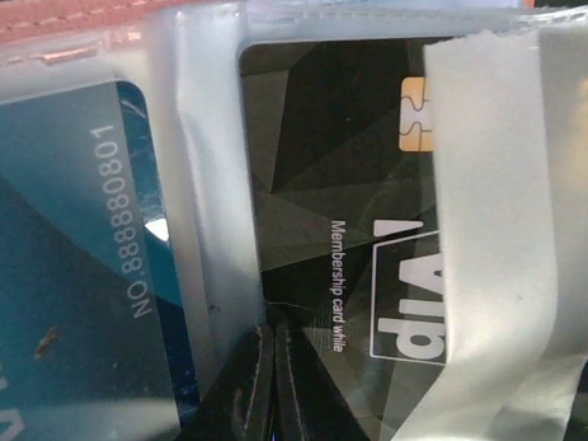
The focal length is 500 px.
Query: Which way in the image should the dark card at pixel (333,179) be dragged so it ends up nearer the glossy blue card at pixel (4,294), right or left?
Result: left
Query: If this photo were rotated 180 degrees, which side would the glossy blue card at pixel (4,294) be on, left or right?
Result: right
